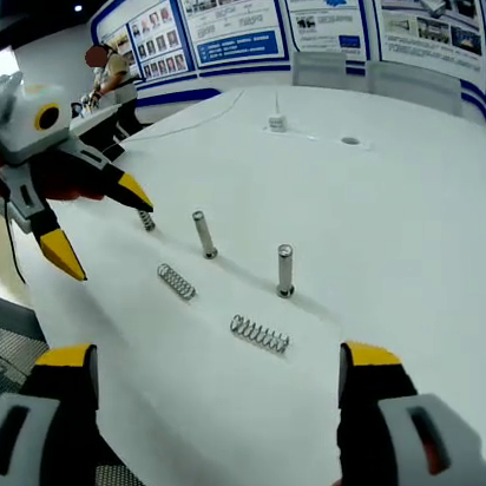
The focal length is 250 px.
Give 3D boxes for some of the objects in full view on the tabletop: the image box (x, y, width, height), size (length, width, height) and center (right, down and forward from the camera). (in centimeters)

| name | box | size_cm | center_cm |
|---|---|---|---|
| metal cylindrical pin | [277, 244, 18, 54] | [1.2, 1.0, 5.8] | [3.7, 2.8, 21.3] |

